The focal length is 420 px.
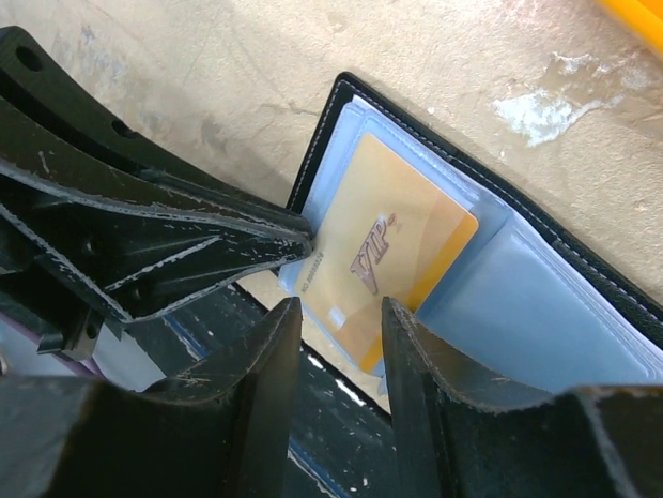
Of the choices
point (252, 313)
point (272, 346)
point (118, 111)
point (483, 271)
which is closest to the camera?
point (272, 346)

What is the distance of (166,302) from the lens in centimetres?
17.9

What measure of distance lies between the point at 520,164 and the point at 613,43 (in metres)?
0.040

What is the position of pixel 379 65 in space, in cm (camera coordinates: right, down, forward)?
(1.8, -6.8, 15.7)

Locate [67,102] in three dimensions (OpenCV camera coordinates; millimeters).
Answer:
(-87, -48, 141)

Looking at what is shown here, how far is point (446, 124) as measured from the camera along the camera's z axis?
147mm

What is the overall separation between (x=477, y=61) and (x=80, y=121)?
0.132m

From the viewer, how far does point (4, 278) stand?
0.147 m

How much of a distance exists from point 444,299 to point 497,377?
0.076 metres

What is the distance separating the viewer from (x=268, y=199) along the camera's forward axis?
0.209 metres

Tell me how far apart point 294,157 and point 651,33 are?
137 mm

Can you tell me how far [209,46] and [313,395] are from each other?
184mm

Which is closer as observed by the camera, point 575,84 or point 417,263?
point 575,84

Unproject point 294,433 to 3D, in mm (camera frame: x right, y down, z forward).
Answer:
(-21, 103, 234)

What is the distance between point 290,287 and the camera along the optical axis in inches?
8.00

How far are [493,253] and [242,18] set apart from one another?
0.153 m

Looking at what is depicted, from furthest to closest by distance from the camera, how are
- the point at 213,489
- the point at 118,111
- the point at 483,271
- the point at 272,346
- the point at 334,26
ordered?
the point at 118,111 > the point at 334,26 > the point at 483,271 > the point at 272,346 > the point at 213,489

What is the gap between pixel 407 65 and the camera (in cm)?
15.1

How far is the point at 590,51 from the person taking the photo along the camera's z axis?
4.60 inches

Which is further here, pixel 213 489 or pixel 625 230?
pixel 625 230

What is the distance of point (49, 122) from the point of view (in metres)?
0.135

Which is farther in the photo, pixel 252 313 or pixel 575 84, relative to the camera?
pixel 252 313

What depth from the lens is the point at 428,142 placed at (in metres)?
0.147
